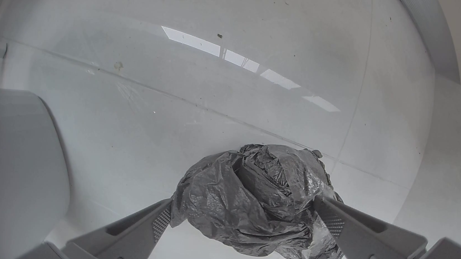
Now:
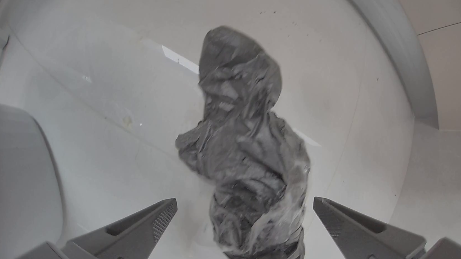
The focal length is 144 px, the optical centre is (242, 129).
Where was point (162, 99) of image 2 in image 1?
[148, 38]
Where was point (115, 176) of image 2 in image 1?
[110, 127]
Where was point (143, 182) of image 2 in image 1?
[136, 127]
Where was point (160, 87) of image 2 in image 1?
[146, 28]
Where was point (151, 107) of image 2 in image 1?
[138, 48]
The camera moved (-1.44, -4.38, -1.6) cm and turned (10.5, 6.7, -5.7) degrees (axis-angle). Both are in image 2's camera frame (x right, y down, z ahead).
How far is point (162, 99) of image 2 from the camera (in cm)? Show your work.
In image 1: (148, 38)
Lens distortion: too large to triangulate
Estimated depth ≈ 12.3 cm
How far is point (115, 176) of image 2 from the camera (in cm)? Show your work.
In image 1: (110, 127)
Lens distortion: too large to triangulate
Estimated depth ≈ 10.8 cm
